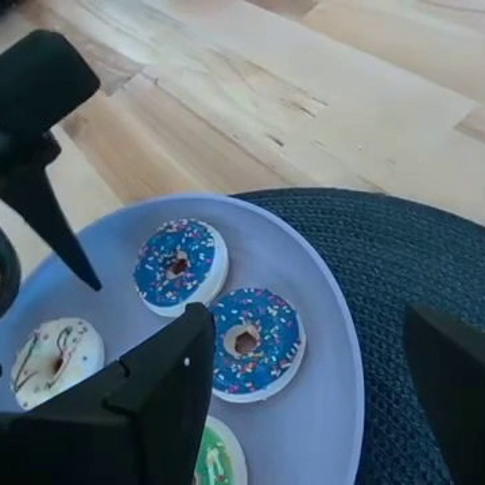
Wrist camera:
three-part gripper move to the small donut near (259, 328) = Left 1.4 centimeters, down 4.0 centimeters and forward 6.2 centimeters.
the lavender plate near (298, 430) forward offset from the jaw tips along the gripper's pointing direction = 3.2 centimeters.
